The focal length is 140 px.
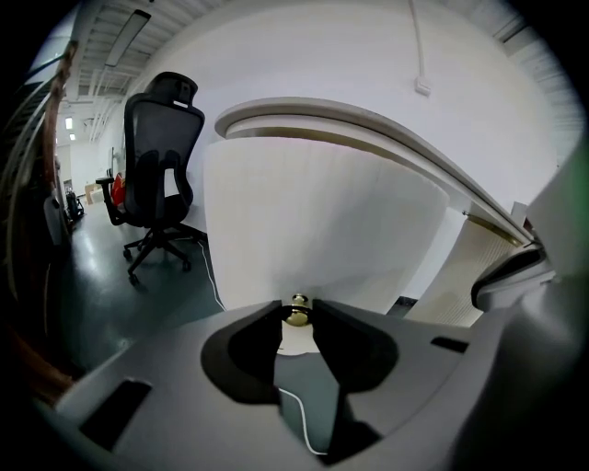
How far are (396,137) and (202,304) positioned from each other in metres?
0.892

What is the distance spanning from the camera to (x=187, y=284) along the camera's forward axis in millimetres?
673

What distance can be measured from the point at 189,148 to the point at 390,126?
106.8cm

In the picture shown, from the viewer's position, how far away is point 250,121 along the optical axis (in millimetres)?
135

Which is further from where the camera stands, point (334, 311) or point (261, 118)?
point (261, 118)

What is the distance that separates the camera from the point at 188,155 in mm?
701

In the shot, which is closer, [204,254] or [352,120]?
[352,120]

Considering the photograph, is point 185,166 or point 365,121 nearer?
point 365,121

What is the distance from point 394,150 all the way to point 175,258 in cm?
126.2

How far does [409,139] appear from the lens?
0.098m

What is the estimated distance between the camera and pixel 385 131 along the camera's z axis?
0.337 ft

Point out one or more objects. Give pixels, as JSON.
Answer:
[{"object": "black office chair", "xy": [162, 155]}, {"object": "small brass knob", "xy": [296, 314]}]

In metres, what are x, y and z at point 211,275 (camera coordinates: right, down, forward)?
(-0.548, 0.264, 0.800)

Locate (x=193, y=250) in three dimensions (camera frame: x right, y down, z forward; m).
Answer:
(-0.829, 0.128, 0.977)

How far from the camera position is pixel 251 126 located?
0.450 ft

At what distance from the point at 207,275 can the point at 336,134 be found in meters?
0.976

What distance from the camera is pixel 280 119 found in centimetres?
12.3

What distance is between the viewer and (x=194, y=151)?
82.2 centimetres
